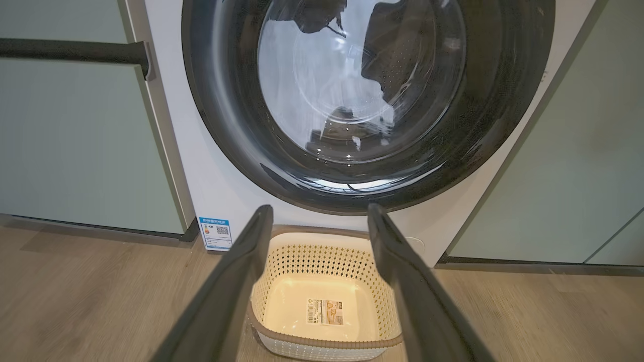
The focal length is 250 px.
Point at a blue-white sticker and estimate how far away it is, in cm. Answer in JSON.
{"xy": [215, 228], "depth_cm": 57.5}
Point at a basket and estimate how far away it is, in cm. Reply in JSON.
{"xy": [323, 314], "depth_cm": 54.1}
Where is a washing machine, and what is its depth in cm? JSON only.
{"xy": [352, 103], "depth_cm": 40.5}
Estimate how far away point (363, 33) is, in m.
0.343
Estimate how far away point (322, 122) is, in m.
0.425
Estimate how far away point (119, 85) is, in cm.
37.4
